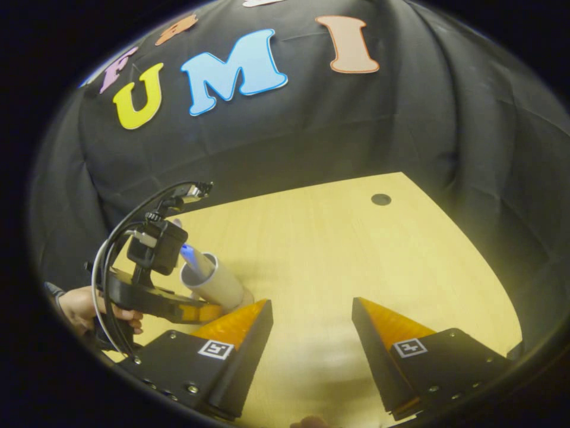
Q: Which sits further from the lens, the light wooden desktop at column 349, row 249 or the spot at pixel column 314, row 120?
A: the spot at pixel column 314, row 120
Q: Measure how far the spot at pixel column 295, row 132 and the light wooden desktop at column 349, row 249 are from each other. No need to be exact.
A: 40 cm
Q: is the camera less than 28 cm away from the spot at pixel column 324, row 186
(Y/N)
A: N
